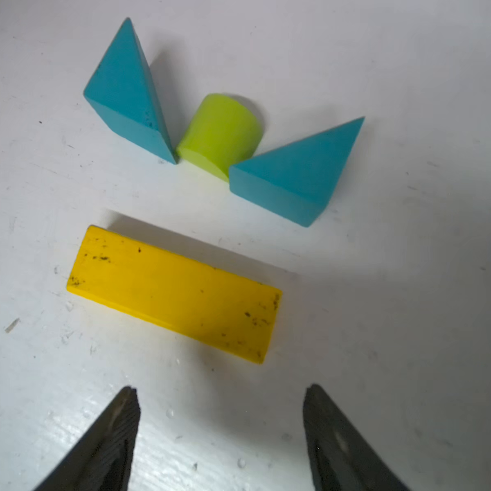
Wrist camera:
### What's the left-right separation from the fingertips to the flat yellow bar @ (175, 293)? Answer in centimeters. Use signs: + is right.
-2.0

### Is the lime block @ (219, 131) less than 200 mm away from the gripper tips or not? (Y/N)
Y

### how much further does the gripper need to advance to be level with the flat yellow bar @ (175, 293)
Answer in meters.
0.034

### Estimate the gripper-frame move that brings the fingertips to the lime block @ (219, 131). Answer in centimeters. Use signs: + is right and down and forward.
(-0.2, -7.4, 7.1)

